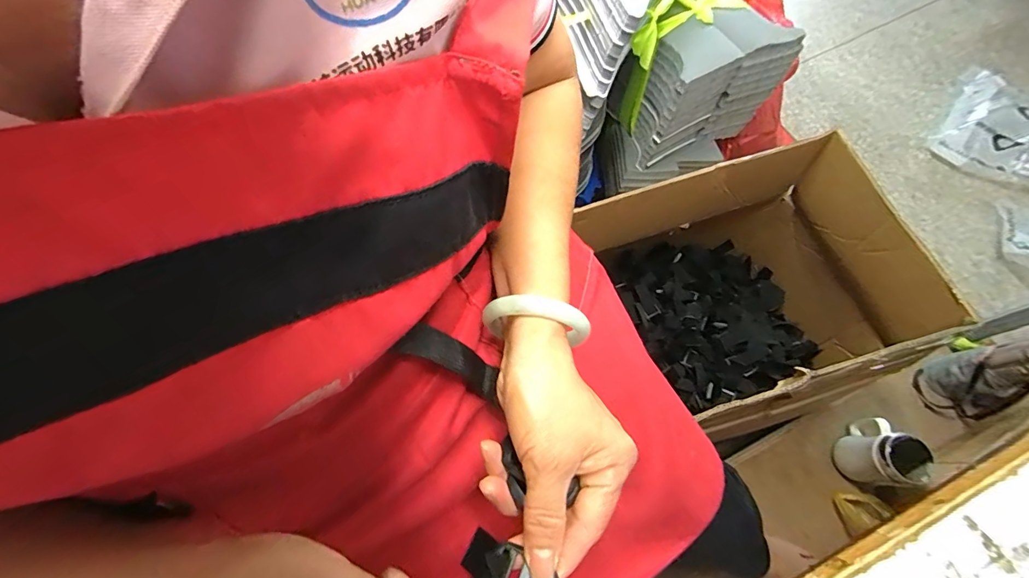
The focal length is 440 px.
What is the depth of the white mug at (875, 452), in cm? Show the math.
Edges: (830, 454), (933, 454)
Real size ≈ 17.6 cm
Apparent size = 933 − 830 = 103 px
Distance from the camera = focal length × real size ÷ apparent size = 440 × 17.6 ÷ 103 = 75.2 cm
